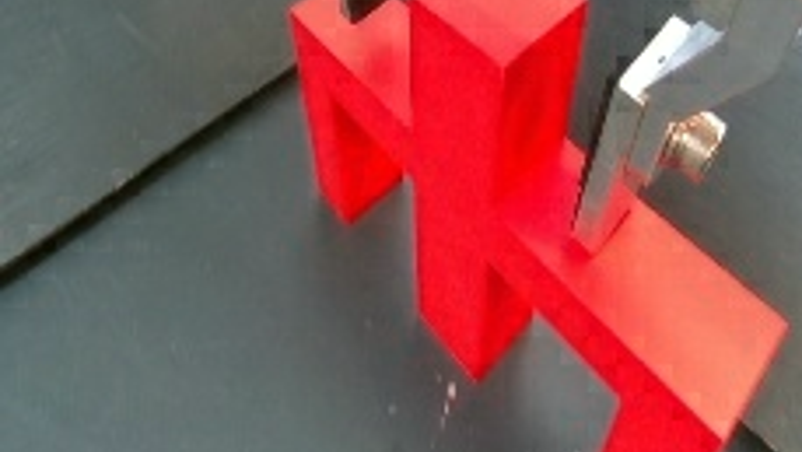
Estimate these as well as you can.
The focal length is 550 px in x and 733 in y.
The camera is 171mm above the table.
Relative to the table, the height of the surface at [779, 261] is 37mm.
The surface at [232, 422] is 0mm above the table.
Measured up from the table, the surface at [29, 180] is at 20mm.
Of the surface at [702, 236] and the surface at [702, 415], the surface at [702, 415] is higher.
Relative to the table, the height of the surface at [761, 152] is 51mm.
